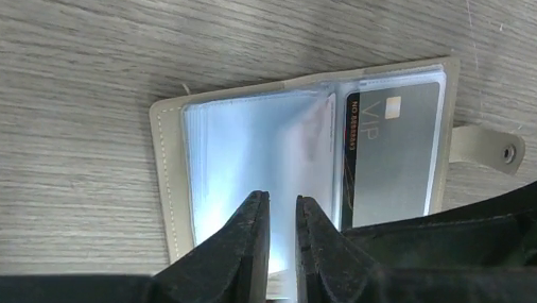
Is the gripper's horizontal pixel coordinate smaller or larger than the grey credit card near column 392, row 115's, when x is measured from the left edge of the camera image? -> smaller
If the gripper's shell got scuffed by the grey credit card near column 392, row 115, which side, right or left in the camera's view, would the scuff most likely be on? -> right
